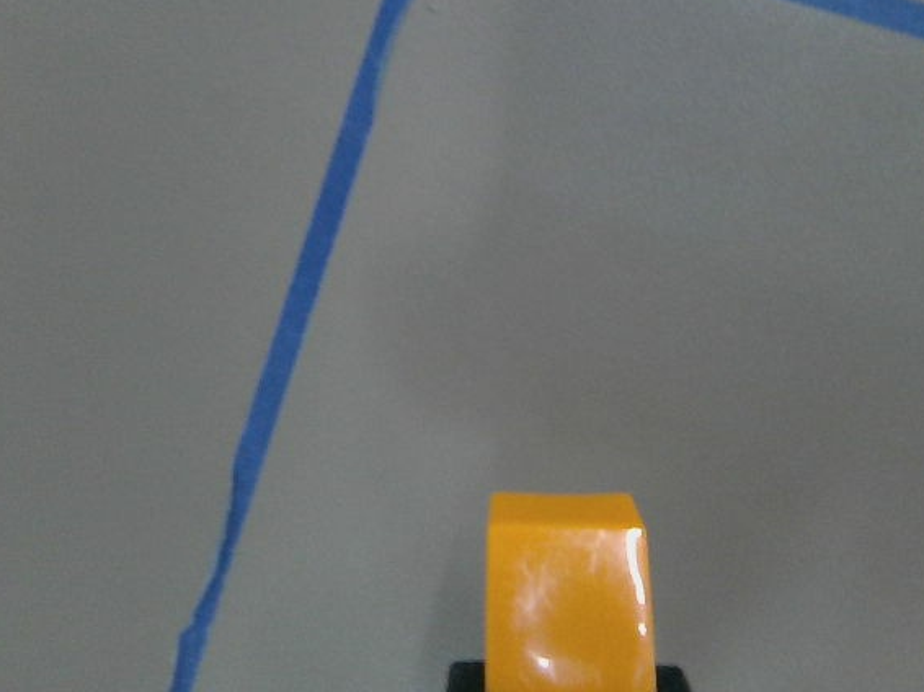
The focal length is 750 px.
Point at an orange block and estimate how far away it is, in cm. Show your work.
Pixel: (570, 586)
Endpoints: (487, 592), (650, 592)
Size in the image = 650 - 487 = 163 px
True size ~ 3.1 cm
Distance = focal length * true size / size in the image = 750 * 3.1 / 163 = 14.3 cm
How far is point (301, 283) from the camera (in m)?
0.24
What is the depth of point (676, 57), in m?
0.23
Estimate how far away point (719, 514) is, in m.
0.23
